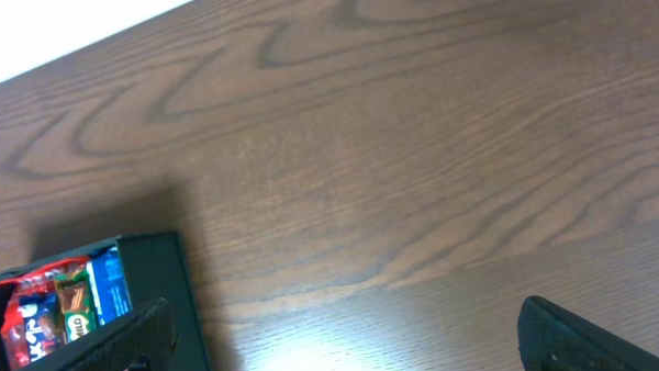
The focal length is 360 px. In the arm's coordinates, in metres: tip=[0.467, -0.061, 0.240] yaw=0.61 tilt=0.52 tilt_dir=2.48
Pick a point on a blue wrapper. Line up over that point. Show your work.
Blue wrapper: pixel (108, 283)
Spot straight below the gripper: (386, 250)
Gap right in the image ≈ -0.240 m
Gap up in the image ≈ -0.029 m
Image right, in the arm's axes = (cos(yaw), sin(yaw)) = (cos(0.61), sin(0.61)) = (0.820, 0.573)
Image up, in the arm's axes = (-sin(yaw), cos(yaw)) = (-0.573, 0.820)
Move = gap right × image right + gap up × image up = -0.240 × (0.820, 0.573) + (-0.029) × (-0.573, 0.820) = (-0.180, -0.161) m
Goal = tip + move = (0.467, -0.061) + (-0.180, -0.161) = (0.287, -0.222) m
Length of the move = √((-0.180)² + (-0.161)²) = 0.241 m
Lined up to begin with (within 0.02 m)? 0.241 ≥ 0.02, so no
